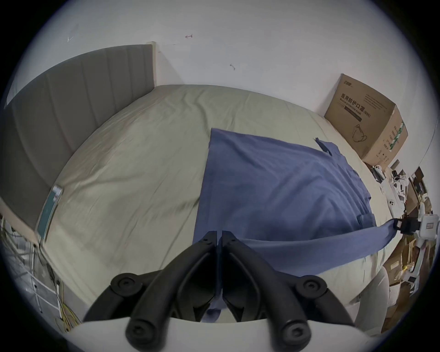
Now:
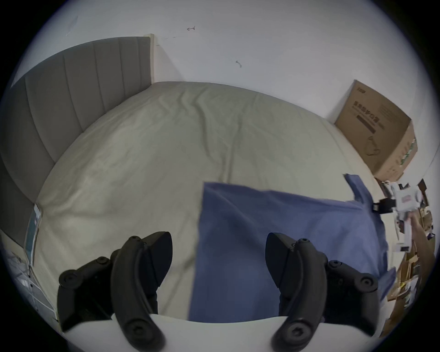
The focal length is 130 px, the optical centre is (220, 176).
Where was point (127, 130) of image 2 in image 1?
[143, 123]
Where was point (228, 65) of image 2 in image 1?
[223, 69]
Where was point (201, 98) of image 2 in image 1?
[201, 98]
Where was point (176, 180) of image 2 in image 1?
[187, 152]
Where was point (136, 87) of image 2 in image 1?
[142, 90]
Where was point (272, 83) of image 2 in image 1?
[263, 83]
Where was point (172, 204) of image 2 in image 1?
[186, 166]
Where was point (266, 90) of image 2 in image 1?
[258, 89]
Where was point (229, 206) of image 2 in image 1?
[225, 167]
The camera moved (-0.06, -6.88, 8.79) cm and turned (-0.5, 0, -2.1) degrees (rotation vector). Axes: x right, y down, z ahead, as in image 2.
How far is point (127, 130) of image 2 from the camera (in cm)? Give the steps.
Match in image 1: (143, 123)
Lens distortion: too large to triangulate
Estimated depth ≈ 29.3 cm
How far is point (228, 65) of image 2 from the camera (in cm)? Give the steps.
Match in image 1: (223, 69)
Lens distortion: too large to triangulate
Estimated depth ≈ 63.0 cm
